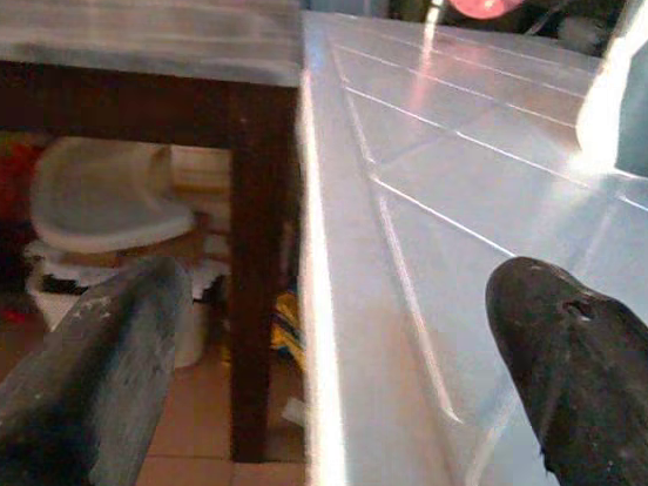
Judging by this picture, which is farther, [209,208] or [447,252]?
[209,208]

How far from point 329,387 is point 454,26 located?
0.668 m

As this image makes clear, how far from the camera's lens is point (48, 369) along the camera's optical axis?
0.197ft

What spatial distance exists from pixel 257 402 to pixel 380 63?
0.535 m

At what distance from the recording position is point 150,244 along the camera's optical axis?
34.94 inches

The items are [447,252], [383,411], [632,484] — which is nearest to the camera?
[632,484]

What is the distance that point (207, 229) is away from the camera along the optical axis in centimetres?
91.2

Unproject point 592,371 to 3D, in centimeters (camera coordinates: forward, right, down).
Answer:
(6.7, 3.8, 1.8)

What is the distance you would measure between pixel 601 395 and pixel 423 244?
137 millimetres

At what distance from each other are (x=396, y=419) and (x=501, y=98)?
34.1cm

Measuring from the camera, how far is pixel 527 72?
48.2 cm

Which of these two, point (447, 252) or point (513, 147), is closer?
point (447, 252)

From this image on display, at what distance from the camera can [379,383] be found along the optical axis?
131 mm

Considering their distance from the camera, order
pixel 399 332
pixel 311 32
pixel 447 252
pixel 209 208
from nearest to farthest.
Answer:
1. pixel 399 332
2. pixel 447 252
3. pixel 311 32
4. pixel 209 208

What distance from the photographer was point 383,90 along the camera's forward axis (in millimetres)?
361

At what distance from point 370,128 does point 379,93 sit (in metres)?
0.072

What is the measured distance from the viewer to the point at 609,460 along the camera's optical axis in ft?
0.208

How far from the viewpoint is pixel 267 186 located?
497mm

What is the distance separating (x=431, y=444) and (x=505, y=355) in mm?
40

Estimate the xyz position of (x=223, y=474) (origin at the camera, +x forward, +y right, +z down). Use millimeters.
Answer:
(800, -174, 402)

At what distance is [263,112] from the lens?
1.485ft

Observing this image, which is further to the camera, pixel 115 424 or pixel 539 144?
pixel 539 144

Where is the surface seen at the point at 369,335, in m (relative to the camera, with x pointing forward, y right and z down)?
(0.146, 0.014, 0.029)
